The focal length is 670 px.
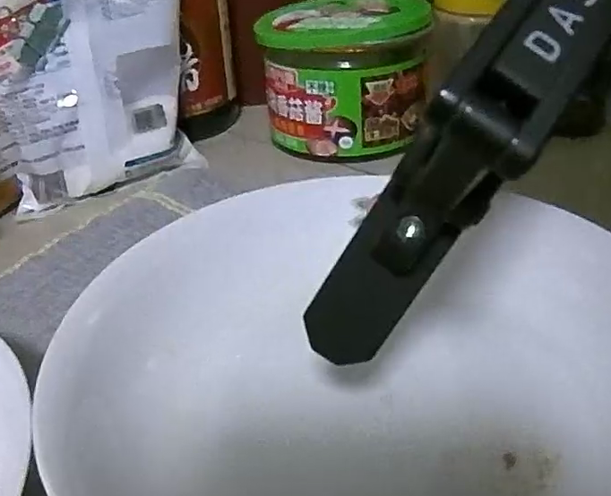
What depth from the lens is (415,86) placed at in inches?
14.51

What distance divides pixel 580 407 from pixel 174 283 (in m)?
0.13

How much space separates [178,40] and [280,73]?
62 millimetres

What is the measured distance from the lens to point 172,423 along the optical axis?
0.17 meters

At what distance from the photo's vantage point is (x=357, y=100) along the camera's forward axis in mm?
356

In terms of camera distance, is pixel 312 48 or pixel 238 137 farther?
pixel 238 137

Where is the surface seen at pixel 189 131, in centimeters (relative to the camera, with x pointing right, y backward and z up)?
(-7.4, -41.6, 7.5)

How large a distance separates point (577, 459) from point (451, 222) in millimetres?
79

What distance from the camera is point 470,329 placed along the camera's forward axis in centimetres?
20.4

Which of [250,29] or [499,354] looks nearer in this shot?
[499,354]

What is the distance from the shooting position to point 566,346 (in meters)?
0.18

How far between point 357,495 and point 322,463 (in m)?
0.01

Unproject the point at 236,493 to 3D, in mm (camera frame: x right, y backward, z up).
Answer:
(-18, -154, -59)

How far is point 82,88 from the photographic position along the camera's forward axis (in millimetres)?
344

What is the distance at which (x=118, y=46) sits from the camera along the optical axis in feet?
1.14

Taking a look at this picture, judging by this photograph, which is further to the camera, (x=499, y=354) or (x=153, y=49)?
(x=153, y=49)

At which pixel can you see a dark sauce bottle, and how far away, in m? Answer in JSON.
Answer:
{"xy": [188, 1], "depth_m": 0.369}

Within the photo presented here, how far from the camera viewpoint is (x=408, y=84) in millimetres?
364
